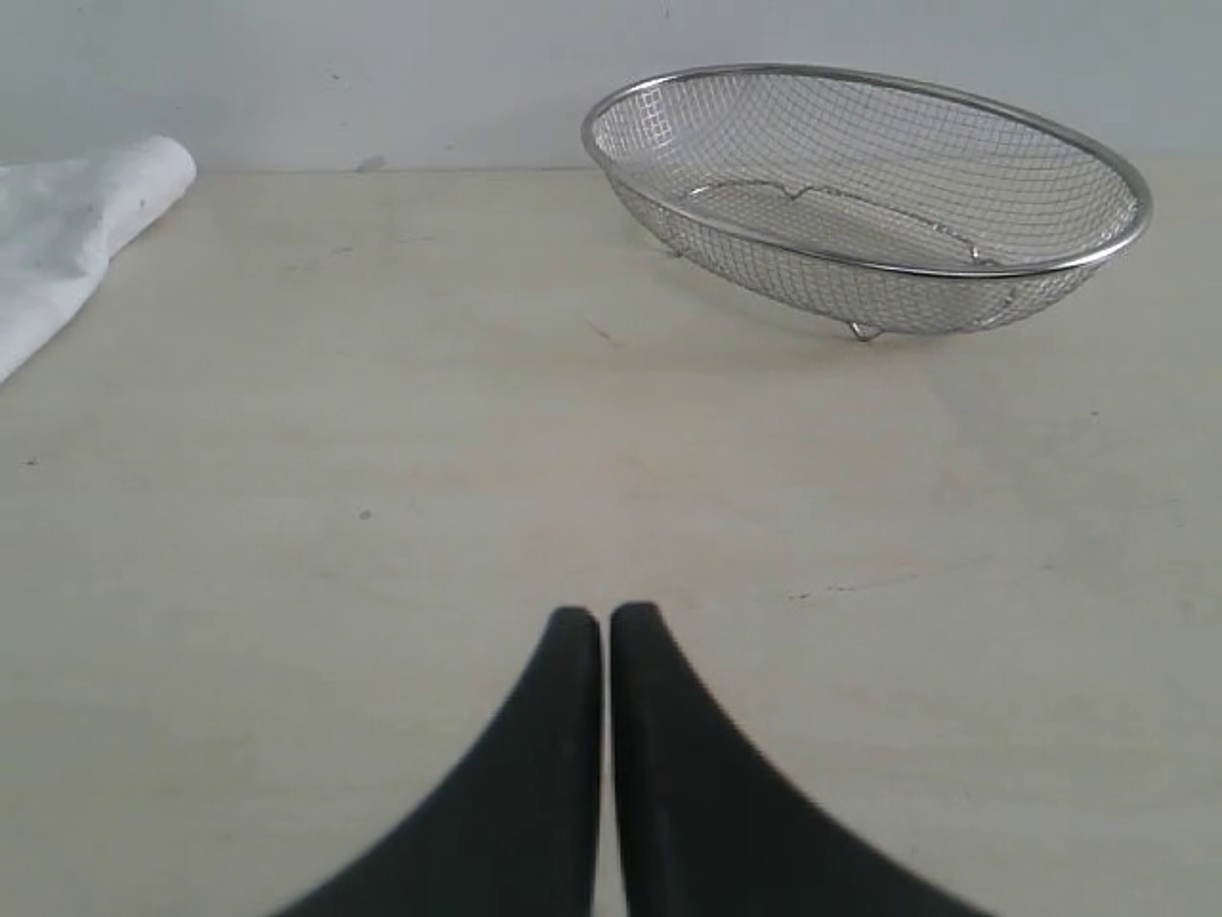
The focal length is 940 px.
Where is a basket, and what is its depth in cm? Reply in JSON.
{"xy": [871, 201], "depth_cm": 61.7}
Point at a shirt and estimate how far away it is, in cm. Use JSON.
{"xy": [77, 230], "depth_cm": 56.2}
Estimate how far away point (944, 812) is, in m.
0.279
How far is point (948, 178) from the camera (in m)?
0.622
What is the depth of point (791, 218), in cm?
60.0
